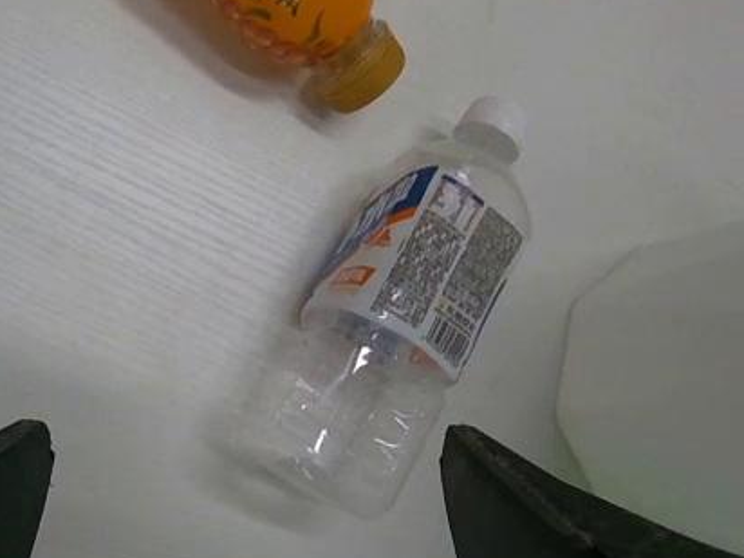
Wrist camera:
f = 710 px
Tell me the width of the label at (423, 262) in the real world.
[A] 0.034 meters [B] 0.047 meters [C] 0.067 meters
C
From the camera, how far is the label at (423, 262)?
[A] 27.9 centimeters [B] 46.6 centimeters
A
